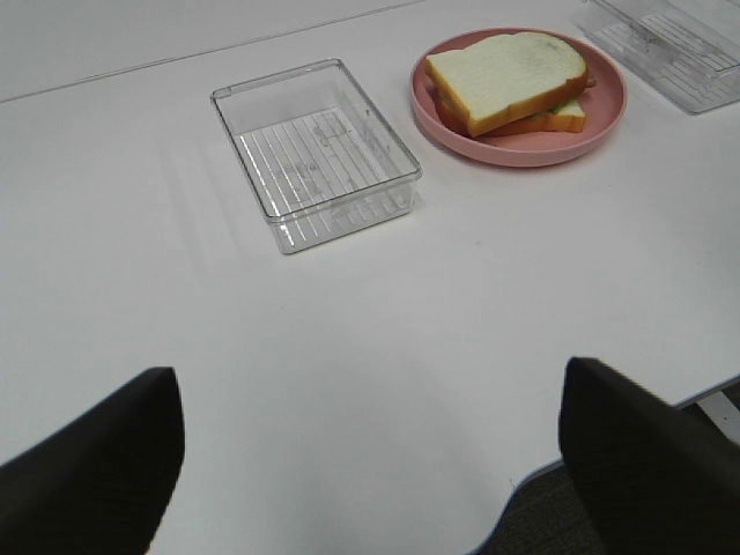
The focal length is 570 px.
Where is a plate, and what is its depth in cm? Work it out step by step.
Position in the image: (602, 101)
Endpoints: (412, 97), (626, 97)
Size in the image = 626 - 412 = 214 px
Actual size: about 20.2 cm
Depth = focal length * actual size / size in the image = 570 * 20.2 / 214 = 53.8 cm
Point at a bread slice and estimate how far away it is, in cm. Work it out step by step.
Position in the image: (507, 78)
Endpoints: (446, 98), (573, 50)
Size in the image = sqrt((573 - 446)^2 + (98 - 50)^2) = 136 px
Actual size: about 13.6 cm
Depth = focal length * actual size / size in the image = 570 * 13.6 / 136 = 57.0 cm
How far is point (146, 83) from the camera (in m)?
0.637
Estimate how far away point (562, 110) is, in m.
0.544
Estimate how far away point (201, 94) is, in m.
0.621
